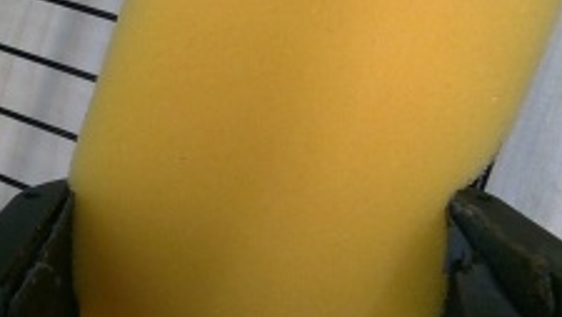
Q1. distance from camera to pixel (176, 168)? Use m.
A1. Pixel (176, 168) sits about 0.094 m away.

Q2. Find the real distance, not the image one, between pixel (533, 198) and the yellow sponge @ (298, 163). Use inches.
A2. roughly 3.9 in

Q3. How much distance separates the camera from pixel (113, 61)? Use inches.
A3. The camera is 4.0 in from pixel (113, 61).

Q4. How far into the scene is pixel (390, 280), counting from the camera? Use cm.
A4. It's roughly 9.6 cm from the lens.

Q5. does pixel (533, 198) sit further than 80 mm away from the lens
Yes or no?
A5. yes

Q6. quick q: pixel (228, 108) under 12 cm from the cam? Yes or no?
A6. yes

